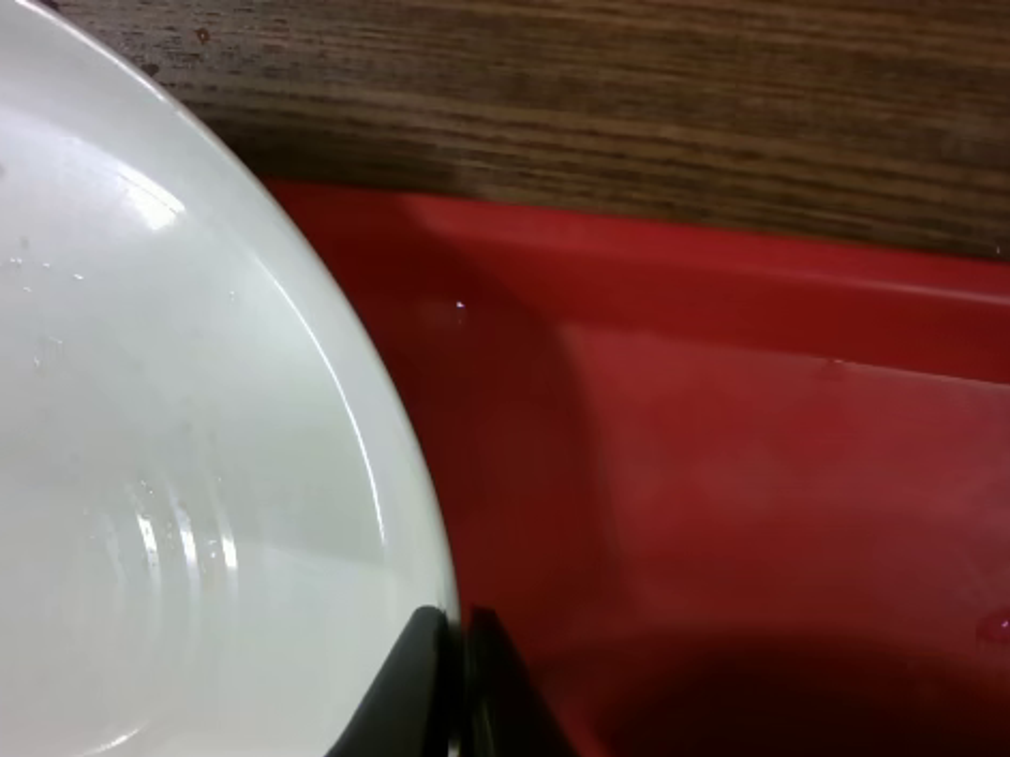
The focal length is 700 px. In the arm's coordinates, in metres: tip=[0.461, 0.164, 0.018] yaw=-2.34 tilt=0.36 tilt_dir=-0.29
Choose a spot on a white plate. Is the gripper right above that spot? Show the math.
White plate: at (110, 543)
Where the gripper would land: (477, 575)
Offset right in the image ≈ -0.063 m
Offset up in the image ≈ 0.003 m
Image right, in the arm's axes = (cos(yaw), sin(yaw)) = (cos(-2.34), sin(-2.34)) = (-0.696, -0.718)
Image up, in the arm's axes = (-sin(yaw), cos(yaw)) = (0.718, -0.696)
Move = offset right · image right + offset up · image up = -0.063 · (-0.696, -0.718) + 0.003 · (0.718, -0.696) = (0.046, 0.043) m
Target = tip + move = (0.461, 0.164) + (0.046, 0.043) = (0.507, 0.207) m
Distance to move = √(0.046² + 0.043²) = 0.063 m
Lined up (within 0.02 m)? 0.063 ≥ 0.02, so no
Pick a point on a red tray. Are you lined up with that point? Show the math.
Red tray: at (788, 442)
Where the gripper would land: (477, 575)
Offset right in the image ≈ 0.048 m
Offset up in the image ≈ 0.024 m
Image right, in the arm's axes = (cos(yaw), sin(yaw)) = (cos(-2.34), sin(-2.34)) = (-0.696, -0.718)
Image up, in the arm's axes = (-sin(yaw), cos(yaw)) = (0.718, -0.696)
Move = offset right · image right + offset up · image up = 0.048 · (-0.696, -0.718) + 0.024 · (0.718, -0.696) = (-0.016, -0.051) m
Target = tip + move = (0.461, 0.164) + (-0.016, -0.051) = (0.445, 0.113) m
Distance to move = √((-0.016)² + (-0.051)²) = 0.053 m
Lined up (within 0.02 m)? 0.053 ≥ 0.02, so no
